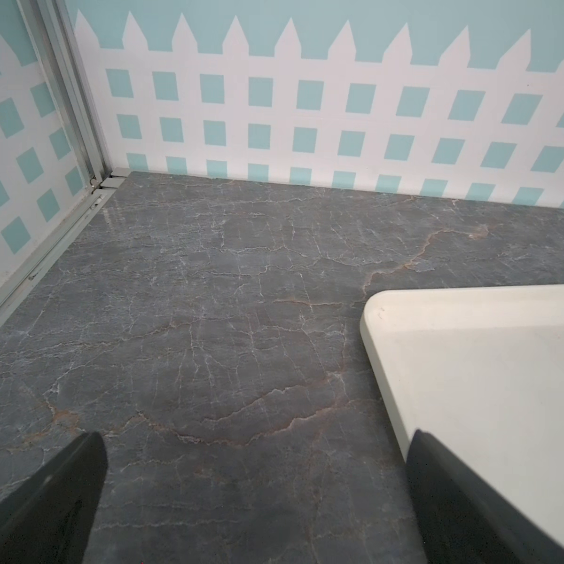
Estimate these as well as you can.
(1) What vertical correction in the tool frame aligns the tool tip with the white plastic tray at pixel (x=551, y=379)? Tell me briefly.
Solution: Move 7.2 cm down.
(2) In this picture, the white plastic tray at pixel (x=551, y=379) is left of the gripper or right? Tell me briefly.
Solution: Right, I think.
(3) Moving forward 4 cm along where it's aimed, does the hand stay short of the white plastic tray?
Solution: yes
